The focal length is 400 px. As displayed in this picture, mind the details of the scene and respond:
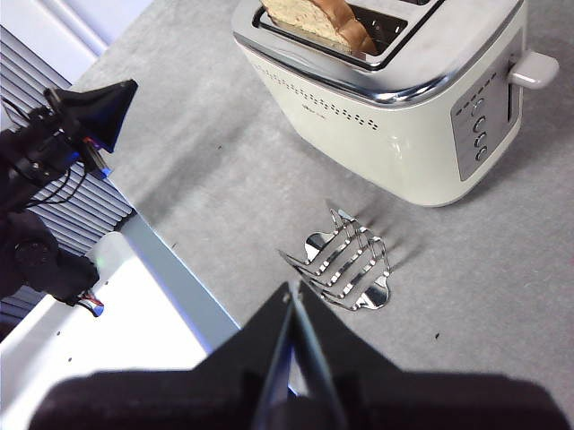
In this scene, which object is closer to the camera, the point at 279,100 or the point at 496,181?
the point at 496,181

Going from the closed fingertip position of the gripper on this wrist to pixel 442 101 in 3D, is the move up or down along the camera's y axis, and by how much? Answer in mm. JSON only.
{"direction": "up", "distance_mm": 107}

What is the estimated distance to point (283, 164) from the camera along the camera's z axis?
52.3cm

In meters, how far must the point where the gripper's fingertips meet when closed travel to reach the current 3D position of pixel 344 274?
0.307

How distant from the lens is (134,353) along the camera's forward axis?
495mm

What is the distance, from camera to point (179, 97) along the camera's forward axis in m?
0.682

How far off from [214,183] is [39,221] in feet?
0.714

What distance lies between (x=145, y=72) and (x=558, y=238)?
71.2 centimetres

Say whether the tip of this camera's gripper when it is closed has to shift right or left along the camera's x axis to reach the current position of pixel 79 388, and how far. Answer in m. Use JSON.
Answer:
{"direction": "left", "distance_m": 0.030}

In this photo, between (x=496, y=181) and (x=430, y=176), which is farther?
(x=496, y=181)

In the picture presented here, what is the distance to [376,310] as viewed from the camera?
1.295 ft

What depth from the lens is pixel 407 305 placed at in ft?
1.261

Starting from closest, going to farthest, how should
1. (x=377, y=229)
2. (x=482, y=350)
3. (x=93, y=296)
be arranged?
(x=482, y=350) → (x=377, y=229) → (x=93, y=296)

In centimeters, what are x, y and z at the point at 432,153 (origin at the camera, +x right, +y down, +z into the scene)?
(11.0, -4.8, 32.0)

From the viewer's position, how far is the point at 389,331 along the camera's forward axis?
38.1 cm

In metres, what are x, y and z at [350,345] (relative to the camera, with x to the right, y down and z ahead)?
(0.012, 0.029, 0.089)

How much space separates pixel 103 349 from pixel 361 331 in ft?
1.106

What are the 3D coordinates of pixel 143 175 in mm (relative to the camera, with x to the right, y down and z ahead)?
(-234, -60, 629)

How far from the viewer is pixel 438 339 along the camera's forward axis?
0.361 meters

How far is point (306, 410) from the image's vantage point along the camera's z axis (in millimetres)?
68

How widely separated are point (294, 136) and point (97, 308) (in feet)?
1.161

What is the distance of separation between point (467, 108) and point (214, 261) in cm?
33.1

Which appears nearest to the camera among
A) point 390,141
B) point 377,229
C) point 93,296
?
point 390,141

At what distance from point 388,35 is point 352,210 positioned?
0.630ft

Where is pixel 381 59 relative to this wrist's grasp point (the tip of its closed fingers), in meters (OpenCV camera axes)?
(0.062, -0.140, 0.168)

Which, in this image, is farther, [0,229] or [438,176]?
[0,229]

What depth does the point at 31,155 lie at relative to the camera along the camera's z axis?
1.413 ft
